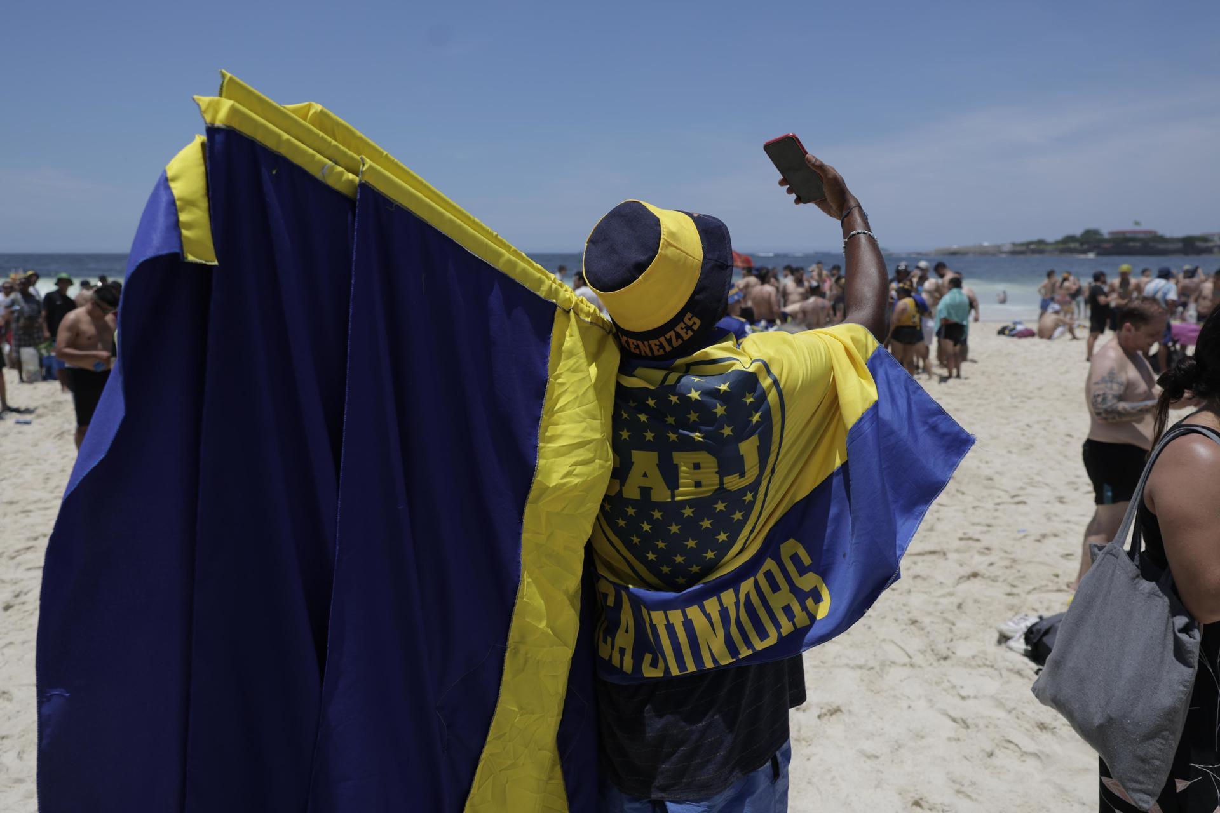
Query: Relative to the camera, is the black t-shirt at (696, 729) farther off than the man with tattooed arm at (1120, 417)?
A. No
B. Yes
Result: A.
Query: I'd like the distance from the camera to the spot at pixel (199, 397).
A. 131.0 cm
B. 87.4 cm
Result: A.
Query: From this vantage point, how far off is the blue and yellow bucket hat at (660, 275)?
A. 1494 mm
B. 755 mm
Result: A.
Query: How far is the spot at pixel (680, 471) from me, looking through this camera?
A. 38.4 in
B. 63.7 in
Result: B.
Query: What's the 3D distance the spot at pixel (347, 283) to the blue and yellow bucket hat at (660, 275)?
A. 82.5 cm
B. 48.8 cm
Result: B.
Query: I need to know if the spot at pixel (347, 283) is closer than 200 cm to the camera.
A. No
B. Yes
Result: B.
